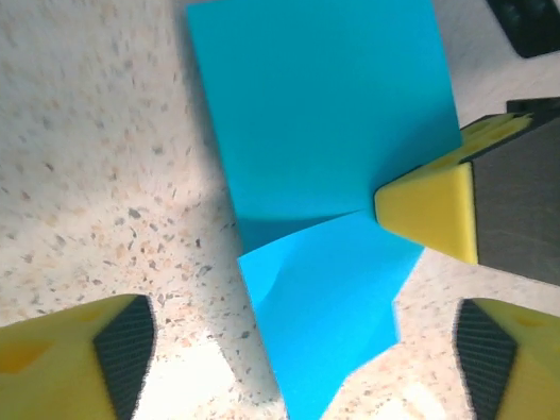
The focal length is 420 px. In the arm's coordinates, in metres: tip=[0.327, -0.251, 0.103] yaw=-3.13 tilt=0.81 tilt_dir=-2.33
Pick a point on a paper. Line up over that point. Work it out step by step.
Paper: at (325, 77)
Where the gripper would land: (170, 261)
Error right in the picture ≈ 0.044 m
Error up in the picture ≈ 0.073 m
Picture right, in the arm's axes = (cos(yaw), sin(yaw)) = (cos(-3.13), sin(-3.13)) = (-1.000, -0.012)
Picture up, in the arm's axes = (-sin(yaw), cos(yaw)) = (0.012, -1.000)
Move = error right * picture right + error up * picture up = 0.044 * (-1.000, -0.012) + 0.073 * (0.012, -1.000) = (-0.043, -0.074) m
New position = tip + move = (0.327, -0.251) + (-0.043, -0.074) = (0.284, -0.325) m
Distance to move = sqrt((-0.043)^2 + (-0.074)^2) = 0.086 m
Lined up before the move (within 0.02 m)? 0.086 >= 0.02, so no
